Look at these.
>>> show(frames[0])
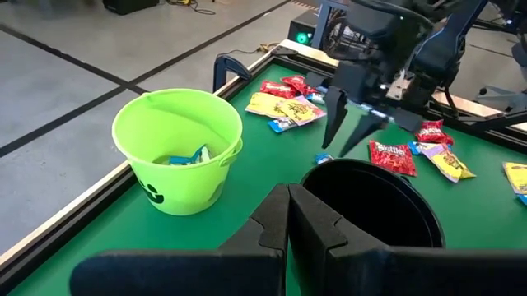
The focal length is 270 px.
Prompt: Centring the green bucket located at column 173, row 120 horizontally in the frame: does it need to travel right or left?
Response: right

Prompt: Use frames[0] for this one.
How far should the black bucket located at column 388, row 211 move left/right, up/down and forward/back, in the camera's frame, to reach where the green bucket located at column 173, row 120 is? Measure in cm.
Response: left by 28.0cm, up by 11.5cm, forward by 6.8cm

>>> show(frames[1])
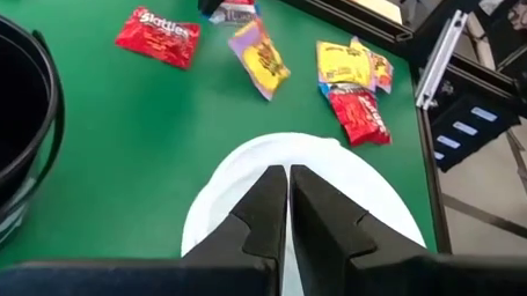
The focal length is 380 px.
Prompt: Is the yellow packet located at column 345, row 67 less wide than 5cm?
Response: no

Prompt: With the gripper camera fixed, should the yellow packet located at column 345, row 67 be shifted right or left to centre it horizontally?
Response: left

